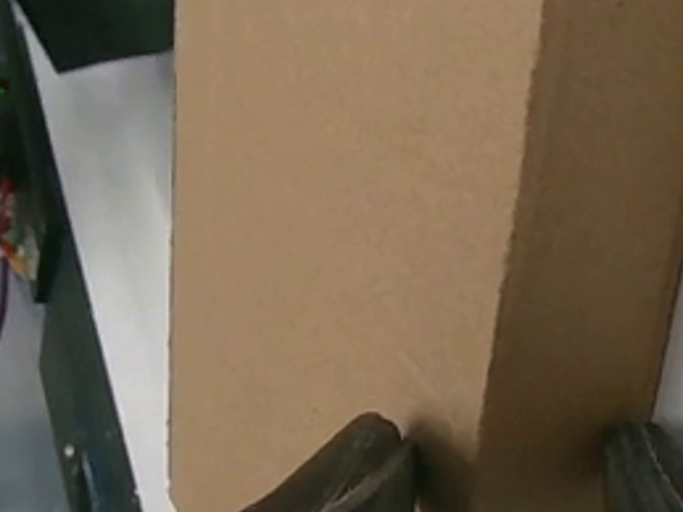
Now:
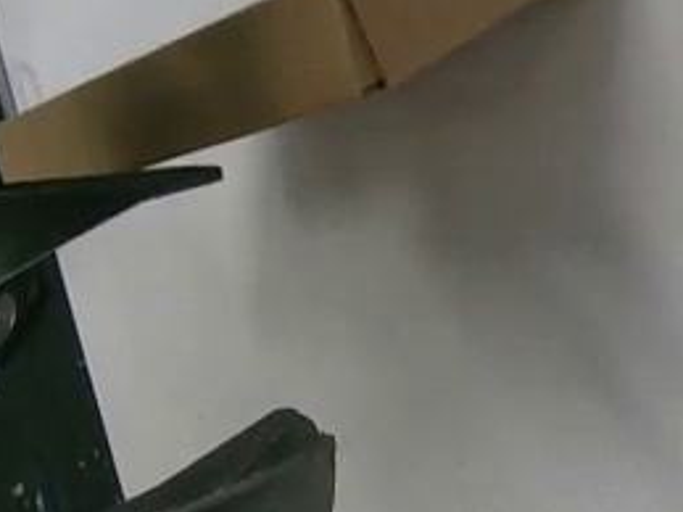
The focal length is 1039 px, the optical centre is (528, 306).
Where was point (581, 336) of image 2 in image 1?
hidden
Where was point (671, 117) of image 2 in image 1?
hidden
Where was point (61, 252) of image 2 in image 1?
[62, 176]
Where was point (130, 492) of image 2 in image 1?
[140, 484]
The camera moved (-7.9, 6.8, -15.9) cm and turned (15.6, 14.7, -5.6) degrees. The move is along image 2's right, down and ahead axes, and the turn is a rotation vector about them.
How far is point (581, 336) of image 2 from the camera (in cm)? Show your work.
Same point in image 1: hidden, so can't triangulate
Estimated depth ≈ 33.1 cm
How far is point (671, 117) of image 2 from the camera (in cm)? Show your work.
Same point in image 1: hidden, so can't triangulate
Estimated depth ≈ 32.2 cm
